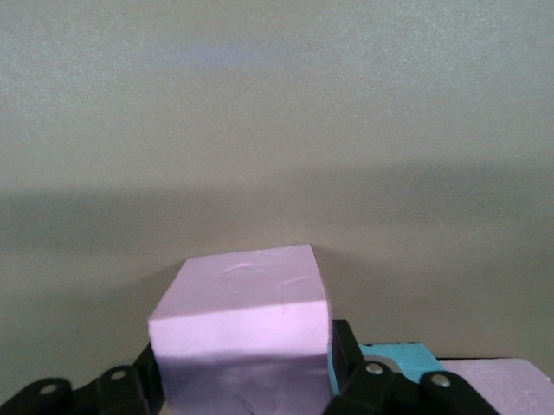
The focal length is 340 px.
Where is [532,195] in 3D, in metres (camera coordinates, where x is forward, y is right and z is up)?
(0.173, 0.132, 0.007)

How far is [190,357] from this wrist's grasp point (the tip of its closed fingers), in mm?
49

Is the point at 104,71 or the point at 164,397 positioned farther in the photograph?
the point at 104,71

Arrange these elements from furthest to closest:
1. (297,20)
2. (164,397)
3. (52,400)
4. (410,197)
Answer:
(410,197)
(297,20)
(164,397)
(52,400)

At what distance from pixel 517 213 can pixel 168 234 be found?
0.182 metres

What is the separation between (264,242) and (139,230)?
0.063 metres

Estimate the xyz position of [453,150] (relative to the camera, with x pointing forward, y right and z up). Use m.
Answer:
(0.165, 0.087, 0.029)

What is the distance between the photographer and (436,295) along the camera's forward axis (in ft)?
0.604

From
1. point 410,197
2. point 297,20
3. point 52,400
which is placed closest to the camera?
point 52,400

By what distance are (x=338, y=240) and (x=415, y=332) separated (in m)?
0.073

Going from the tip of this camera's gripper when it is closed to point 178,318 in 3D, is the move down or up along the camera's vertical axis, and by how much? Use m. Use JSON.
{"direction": "up", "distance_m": 0.021}

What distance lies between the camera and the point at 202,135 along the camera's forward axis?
0.520 feet

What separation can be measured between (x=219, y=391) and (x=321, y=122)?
12.3cm

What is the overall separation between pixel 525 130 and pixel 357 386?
15.0 cm

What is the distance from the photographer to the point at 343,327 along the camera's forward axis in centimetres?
14.4

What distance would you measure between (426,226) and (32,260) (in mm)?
204

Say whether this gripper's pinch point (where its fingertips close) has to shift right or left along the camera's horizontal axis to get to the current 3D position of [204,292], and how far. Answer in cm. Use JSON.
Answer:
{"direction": "left", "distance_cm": 1.9}

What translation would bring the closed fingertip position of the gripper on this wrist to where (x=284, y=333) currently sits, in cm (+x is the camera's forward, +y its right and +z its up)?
(-4.3, 1.3, 1.5)

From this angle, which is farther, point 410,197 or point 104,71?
point 410,197

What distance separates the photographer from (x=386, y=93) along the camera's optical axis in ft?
0.517

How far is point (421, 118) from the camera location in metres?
0.161

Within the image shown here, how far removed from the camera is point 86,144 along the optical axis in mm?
157

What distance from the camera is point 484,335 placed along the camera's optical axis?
0.192 meters

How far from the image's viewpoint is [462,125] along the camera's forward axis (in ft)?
0.534

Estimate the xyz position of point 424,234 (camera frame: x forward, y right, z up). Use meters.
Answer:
(0.175, 0.076, -0.014)

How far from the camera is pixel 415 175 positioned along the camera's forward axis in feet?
0.550

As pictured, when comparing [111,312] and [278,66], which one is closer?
[278,66]
